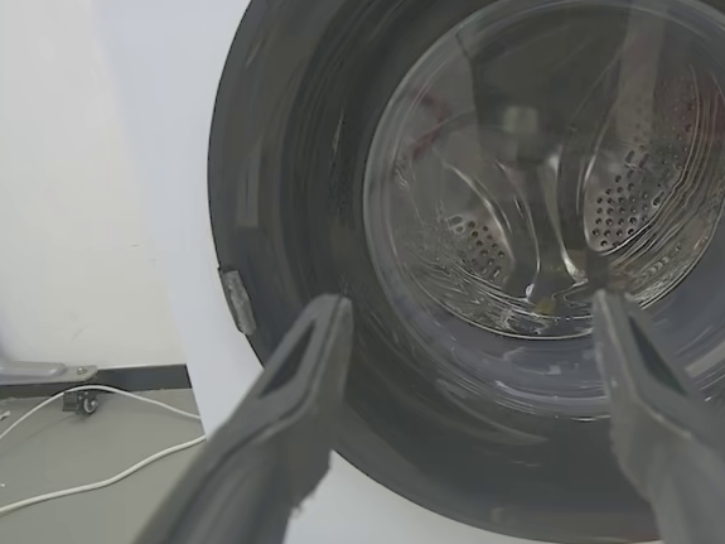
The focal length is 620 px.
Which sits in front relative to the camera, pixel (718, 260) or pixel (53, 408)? pixel (718, 260)
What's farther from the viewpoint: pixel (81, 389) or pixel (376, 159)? pixel (81, 389)
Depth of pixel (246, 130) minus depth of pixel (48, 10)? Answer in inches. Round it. approximately -24 inches
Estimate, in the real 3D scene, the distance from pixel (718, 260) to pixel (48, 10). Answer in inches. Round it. approximately 40 inches
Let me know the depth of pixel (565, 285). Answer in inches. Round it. approximately 20 inches
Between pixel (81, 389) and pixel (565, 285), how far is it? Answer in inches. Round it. approximately 41 inches
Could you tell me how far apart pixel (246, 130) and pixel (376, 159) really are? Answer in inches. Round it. approximately 3 inches
